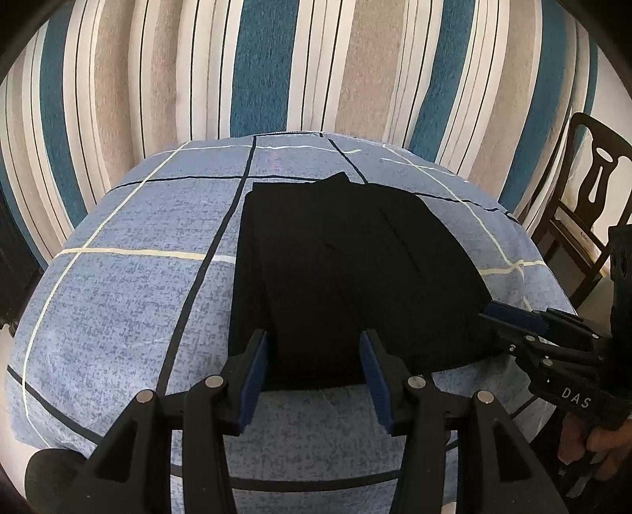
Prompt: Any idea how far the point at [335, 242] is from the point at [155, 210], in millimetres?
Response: 192 millimetres.

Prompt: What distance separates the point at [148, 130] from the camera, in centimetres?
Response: 40.4 centimetres.

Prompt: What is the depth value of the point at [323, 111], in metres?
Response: 0.500 metres.

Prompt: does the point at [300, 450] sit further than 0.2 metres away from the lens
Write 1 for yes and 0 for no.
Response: 0

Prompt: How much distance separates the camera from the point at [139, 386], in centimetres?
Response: 9.4 centimetres.

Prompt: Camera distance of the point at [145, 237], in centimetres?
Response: 18.2 centimetres.

